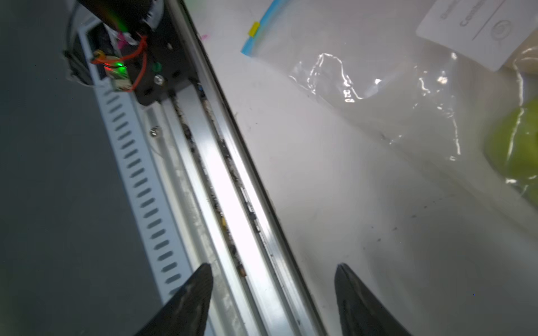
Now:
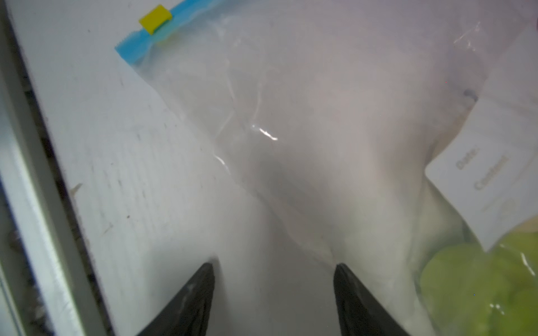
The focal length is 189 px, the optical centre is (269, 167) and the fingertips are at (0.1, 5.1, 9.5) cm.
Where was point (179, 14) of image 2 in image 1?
[263, 21]
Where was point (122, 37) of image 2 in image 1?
[242, 45]
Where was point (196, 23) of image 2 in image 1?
[272, 20]
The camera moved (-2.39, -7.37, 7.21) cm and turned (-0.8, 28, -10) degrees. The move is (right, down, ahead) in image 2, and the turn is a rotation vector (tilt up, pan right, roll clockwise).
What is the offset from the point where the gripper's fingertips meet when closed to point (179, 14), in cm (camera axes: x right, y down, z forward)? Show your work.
In image 1: (263, 21)
Lens distortion: small, but non-square pixels can throw off triangulation
Depth ≈ 9.8 cm
Right of the camera ≈ -4.7 cm
Down from the camera ≈ -7.4 cm
From the fingertips = (right, down, depth) − fingertips = (-4.7, -7.4, 9.8) − (0.1, 5.1, 9.5) = (-4.8, -12.5, 0.3) cm
Between the fingers? no
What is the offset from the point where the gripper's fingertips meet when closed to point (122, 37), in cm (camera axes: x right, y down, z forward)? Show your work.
In image 1: (242, 45)
Lens distortion: small, but non-square pixels can throw off triangulation
Depth ≈ 9.0 cm
Right of the camera ≈ -7.1 cm
Down from the camera ≈ -5.8 cm
From the fingertips = (right, down, depth) − fingertips = (-7.1, -5.8, 9.0) − (0.1, 5.1, 9.5) = (-7.2, -10.9, -0.5) cm
Between the fingers? no
